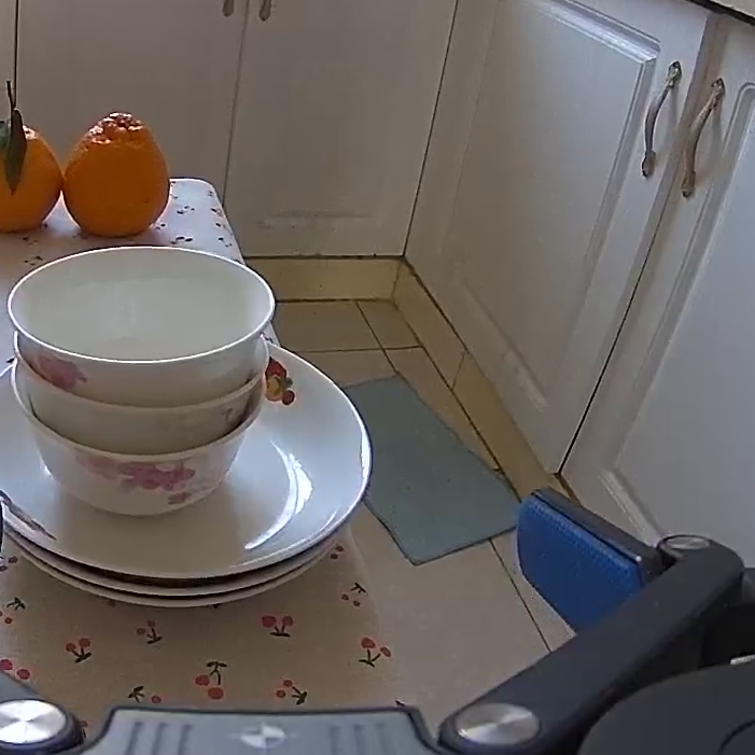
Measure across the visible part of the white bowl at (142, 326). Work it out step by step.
Physical size ~ 10.5 cm
Edges: (10, 317), (260, 333)
Size in the image = sqrt((260 - 10)**2 + (333 - 317)**2) = 251 px
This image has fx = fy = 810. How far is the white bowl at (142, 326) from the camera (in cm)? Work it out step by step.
Depth = focal length * physical size / size in the image = 810 * 10.5 / 251 = 33.9 cm
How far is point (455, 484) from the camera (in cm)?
121.4
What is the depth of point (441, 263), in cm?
146.7
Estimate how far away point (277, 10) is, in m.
1.296
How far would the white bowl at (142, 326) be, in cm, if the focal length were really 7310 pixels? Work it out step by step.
Depth = focal length * physical size / size in the image = 7310 * 10.5 / 251 = 305.8 cm
